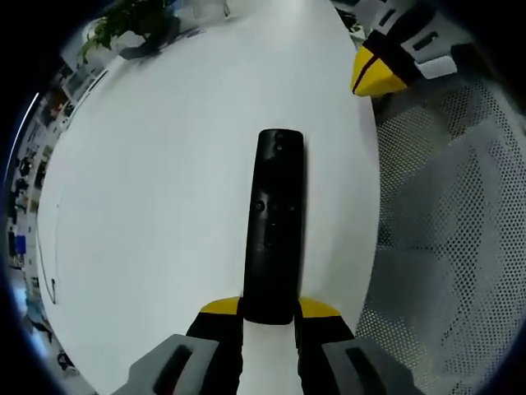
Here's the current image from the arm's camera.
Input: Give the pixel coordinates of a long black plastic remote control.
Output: x=272, y=226
